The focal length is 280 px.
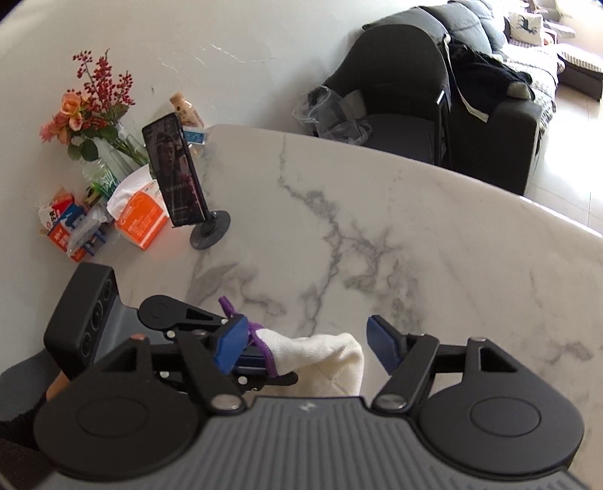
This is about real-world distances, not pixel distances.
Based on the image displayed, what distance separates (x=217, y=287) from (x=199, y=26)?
0.799 m

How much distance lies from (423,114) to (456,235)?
2.788 feet

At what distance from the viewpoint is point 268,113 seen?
91.7cm

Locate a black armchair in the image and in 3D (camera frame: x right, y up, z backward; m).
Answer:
[407, 112], at (0.385, 0.554, -0.974)

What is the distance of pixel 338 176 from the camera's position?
16.74 inches

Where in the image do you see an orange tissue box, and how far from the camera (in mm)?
(141,218), 475 mm

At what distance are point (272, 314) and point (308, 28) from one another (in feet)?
3.516

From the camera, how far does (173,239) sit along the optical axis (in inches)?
18.92

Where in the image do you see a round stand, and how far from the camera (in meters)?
(208,233), 0.443 meters

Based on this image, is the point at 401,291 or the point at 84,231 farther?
the point at 84,231

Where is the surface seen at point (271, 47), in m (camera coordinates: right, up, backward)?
(-0.140, 0.721, -0.791)

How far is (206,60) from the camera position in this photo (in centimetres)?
67.9

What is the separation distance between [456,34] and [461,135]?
915 millimetres

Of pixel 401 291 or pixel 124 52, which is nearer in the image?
pixel 401 291

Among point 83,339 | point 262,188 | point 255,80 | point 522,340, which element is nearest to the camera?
point 83,339

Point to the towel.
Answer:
(332, 354)

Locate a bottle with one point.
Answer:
(185, 111)

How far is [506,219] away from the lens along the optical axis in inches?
10.94

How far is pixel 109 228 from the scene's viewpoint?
1.997 ft

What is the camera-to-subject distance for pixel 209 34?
0.636 metres

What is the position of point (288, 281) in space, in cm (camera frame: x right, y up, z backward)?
(-2.6, -3.5, -33.8)

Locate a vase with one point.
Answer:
(121,162)

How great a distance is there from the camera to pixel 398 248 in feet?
1.026
